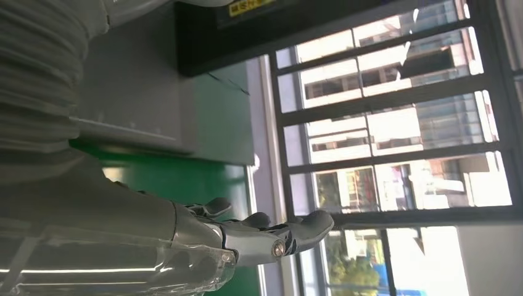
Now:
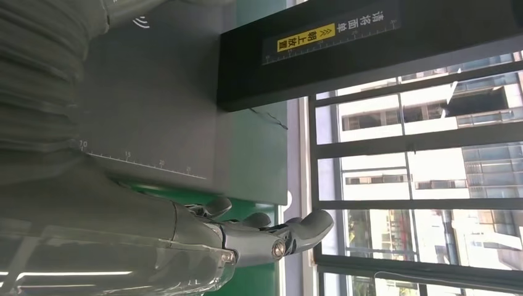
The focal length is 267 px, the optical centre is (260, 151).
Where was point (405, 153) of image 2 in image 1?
[365, 115]
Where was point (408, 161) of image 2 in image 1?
[368, 122]
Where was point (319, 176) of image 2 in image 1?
[286, 143]
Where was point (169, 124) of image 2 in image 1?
[134, 88]
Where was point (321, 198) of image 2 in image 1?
[289, 164]
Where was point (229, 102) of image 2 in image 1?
[189, 67]
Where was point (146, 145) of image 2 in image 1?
[114, 108]
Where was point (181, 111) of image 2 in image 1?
[144, 77]
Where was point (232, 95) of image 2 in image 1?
[192, 60]
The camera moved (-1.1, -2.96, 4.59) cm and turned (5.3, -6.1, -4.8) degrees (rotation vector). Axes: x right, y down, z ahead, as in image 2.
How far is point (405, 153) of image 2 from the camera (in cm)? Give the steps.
Same point in image 1: (365, 115)
Lens distortion: small
With the camera's turn undone = (365, 115) rotated by (-5.3, 6.1, 4.8) degrees = (400, 149)
Disparity in x = 400 - 405 = -5 px, too small to triangulate
Depth by eye ≈ 209.8 cm
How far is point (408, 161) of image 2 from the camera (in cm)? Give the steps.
Same point in image 1: (368, 122)
Lens distortion: small
With the camera's turn undone = (368, 122) rotated by (-5.3, 6.1, 4.8) degrees = (403, 157)
Disparity in x = 403 - 408 = -5 px, too small to triangulate
Depth by eye ≈ 208.4 cm
